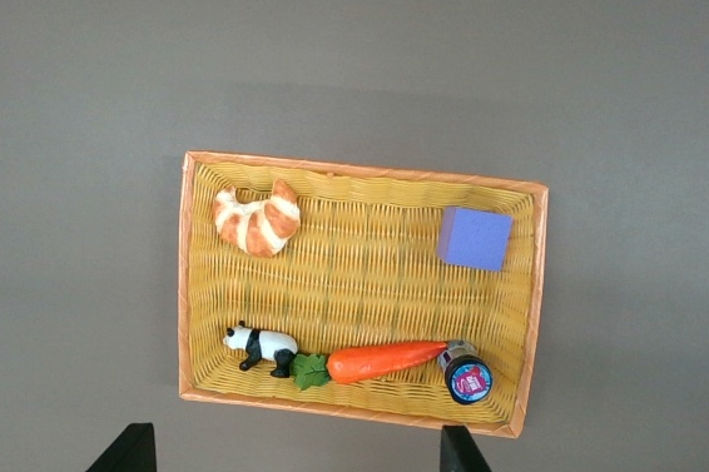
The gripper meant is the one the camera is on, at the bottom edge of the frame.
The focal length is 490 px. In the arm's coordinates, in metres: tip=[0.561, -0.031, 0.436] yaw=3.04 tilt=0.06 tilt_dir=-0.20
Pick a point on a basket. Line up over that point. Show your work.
Basket: at (358, 278)
Where the gripper would land: (343, 292)
Gap right in the image: about 0.019 m
Gap up in the image: about 0.016 m
Image right, in the arm's axes = (cos(yaw), sin(yaw)) = (cos(3.04), sin(3.04)) = (-0.995, 0.101)
Image up, in the arm's axes = (-sin(yaw), cos(yaw)) = (-0.101, -0.995)
Move = gap right * image right + gap up * image up = 0.019 * (-0.995, 0.101) + 0.016 * (-0.101, -0.995) = (-0.021, -0.014) m
Target = tip + move = (0.561, -0.031) + (-0.021, -0.014) = (0.540, -0.045) m
Length of the move = sqrt((-0.021)^2 + (-0.014)^2) = 0.025 m
Already lined up (within 0.02 m)? 0.025 >= 0.02, so no
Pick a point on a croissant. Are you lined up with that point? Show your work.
Croissant: at (258, 227)
Where the gripper would land: (343, 292)
Gap right in the image: about -0.092 m
Gap up in the image: about 0.080 m
Image right, in the arm's axes = (cos(yaw), sin(yaw)) = (cos(3.04), sin(3.04)) = (-0.995, 0.101)
Image up, in the arm's axes = (-sin(yaw), cos(yaw)) = (-0.101, -0.995)
Move = gap right * image right + gap up * image up = -0.092 * (-0.995, 0.101) + 0.080 * (-0.101, -0.995) = (0.083, -0.089) m
Target = tip + move = (0.561, -0.031) + (0.083, -0.089) = (0.644, -0.120) m
Length of the move = sqrt(0.083^2 + (-0.089)^2) = 0.122 m
Lined up (within 0.02 m)? 0.122 >= 0.02, so no
